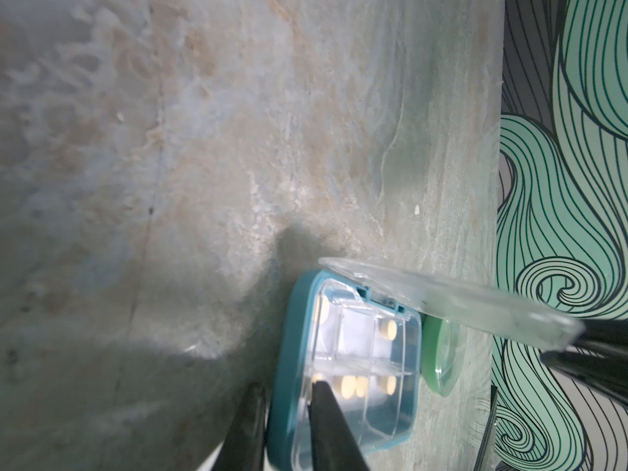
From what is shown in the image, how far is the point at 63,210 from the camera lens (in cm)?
5.4

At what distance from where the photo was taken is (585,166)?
431 mm

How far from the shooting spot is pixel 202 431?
8.3 cm

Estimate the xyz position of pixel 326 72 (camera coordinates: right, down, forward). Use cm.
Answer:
(0.5, -6.7, 11.9)

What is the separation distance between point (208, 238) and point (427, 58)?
0.205 m

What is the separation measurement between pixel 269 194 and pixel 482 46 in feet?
1.129

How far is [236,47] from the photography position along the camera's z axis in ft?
0.279

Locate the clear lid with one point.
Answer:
(446, 298)

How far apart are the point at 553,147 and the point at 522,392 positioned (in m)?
0.434

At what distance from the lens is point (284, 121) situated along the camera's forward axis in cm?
10.2

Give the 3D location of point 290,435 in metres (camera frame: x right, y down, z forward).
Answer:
(-0.008, 0.057, 0.080)

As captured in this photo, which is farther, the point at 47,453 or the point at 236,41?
the point at 236,41

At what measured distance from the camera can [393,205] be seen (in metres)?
0.175

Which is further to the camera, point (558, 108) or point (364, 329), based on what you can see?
point (558, 108)

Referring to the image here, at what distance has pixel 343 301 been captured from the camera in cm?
11.7

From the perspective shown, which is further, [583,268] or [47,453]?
[583,268]

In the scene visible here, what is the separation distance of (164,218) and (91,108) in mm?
29

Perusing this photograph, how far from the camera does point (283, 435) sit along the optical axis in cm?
8.0
